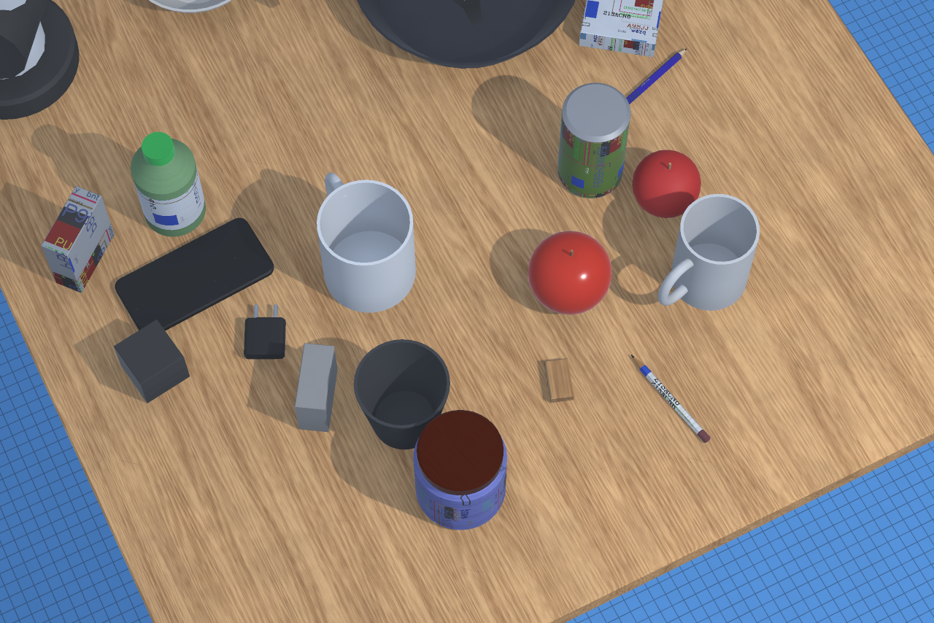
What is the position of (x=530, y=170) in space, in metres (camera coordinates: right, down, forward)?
(0.064, -0.143, 2.127)

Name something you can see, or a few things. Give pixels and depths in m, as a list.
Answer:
- cup [401, 390]: 2.021 m
- box [78, 239]: 2.008 m

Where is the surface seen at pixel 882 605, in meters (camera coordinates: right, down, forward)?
(0.516, 0.366, 2.614)

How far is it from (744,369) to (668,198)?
0.598ft

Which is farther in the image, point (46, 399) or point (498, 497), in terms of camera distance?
point (46, 399)

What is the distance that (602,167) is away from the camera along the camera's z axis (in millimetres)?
2052

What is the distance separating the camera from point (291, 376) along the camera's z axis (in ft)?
6.669

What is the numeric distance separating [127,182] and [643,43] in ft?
1.787

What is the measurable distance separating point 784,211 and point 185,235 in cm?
59.8

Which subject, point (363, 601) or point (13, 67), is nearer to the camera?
point (363, 601)

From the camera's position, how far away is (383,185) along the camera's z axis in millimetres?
2001

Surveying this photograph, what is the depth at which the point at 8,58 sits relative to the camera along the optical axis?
2.055 meters

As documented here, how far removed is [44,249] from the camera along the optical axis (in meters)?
2.006

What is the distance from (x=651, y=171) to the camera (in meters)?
2.059

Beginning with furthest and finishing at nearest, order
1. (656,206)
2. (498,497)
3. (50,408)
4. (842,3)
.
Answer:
(842,3), (50,408), (656,206), (498,497)

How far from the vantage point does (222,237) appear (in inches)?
82.16

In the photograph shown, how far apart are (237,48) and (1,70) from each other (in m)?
0.249

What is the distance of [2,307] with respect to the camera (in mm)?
2788
